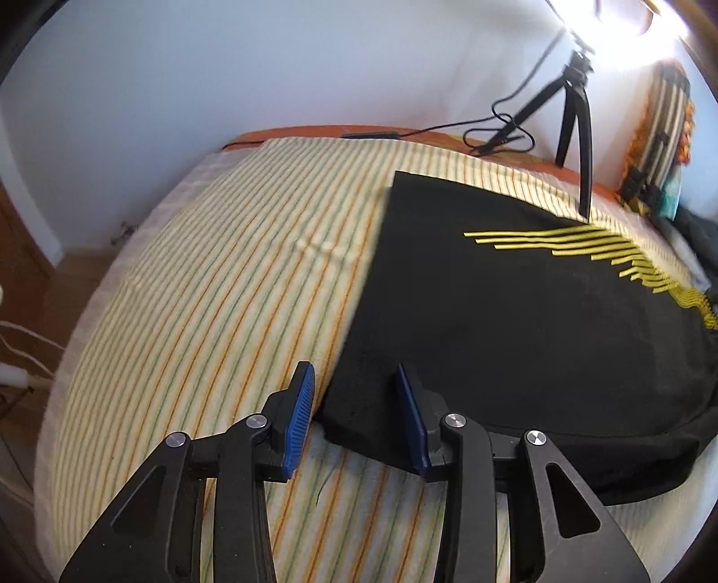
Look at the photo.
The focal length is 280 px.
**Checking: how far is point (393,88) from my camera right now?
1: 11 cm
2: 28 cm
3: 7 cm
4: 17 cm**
2

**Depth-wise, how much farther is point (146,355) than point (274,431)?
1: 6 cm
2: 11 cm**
1

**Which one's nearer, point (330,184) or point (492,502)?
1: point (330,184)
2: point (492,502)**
2

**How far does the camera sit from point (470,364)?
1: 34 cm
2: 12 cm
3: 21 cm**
2

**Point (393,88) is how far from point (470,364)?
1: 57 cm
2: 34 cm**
2

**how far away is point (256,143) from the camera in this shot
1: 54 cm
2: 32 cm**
2

